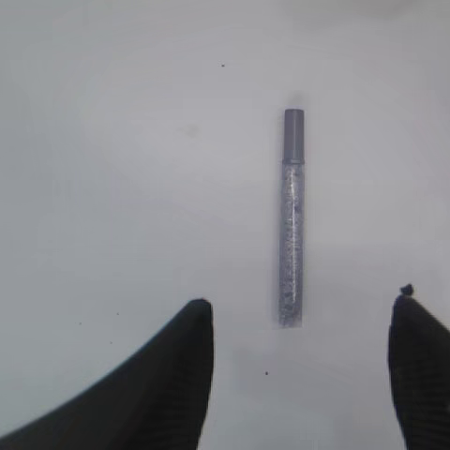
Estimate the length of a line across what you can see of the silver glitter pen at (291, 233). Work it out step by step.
Real size ~ 12.8 cm
Edges: (290, 326), (293, 110)
Size in pixels = sqrt((293 - 290)**2 + (326 - 110)**2) = 216 px
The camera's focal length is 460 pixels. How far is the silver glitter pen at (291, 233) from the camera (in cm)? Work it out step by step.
Distance = focal length * real size / size in pixels = 460 * 12.8 / 216 = 27.3 cm
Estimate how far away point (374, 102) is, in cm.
28.4
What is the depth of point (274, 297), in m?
0.280
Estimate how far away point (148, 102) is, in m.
0.271
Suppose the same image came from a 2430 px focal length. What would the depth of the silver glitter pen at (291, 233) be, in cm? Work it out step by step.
Distance = focal length * real size / size in pixels = 2430 * 12.8 / 216 = 144.0 cm
